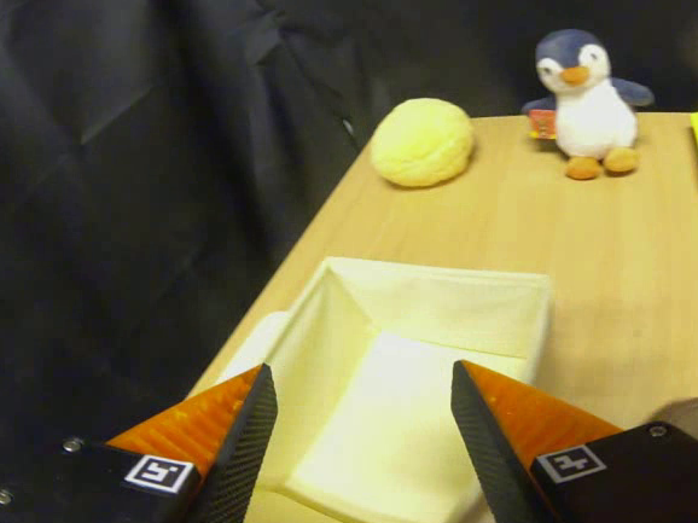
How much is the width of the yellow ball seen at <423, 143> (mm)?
roughly 157 millimetres
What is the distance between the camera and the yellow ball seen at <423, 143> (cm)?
Around 57.0 centimetres.
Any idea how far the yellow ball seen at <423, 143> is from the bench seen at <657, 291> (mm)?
approx 394 millimetres
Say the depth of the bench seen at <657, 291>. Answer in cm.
The camera is 32.4 centimetres from the bench seen at <657, 291>.
